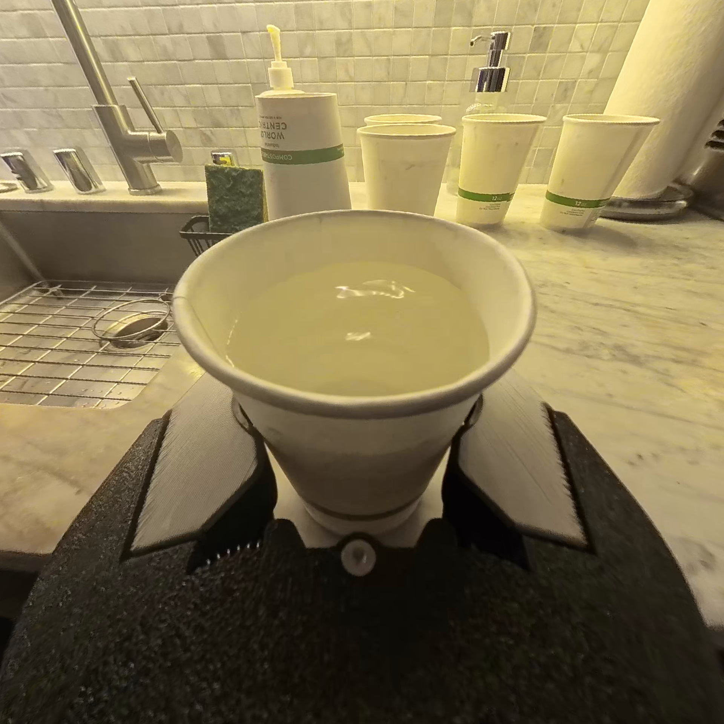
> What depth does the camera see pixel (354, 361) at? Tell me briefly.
Pixel (354, 361) is at a depth of 13.9 cm.
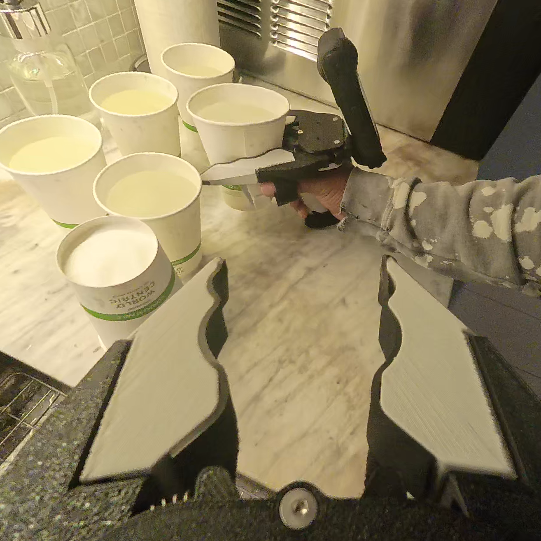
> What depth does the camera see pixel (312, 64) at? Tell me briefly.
Pixel (312, 64) is at a depth of 58.8 cm.
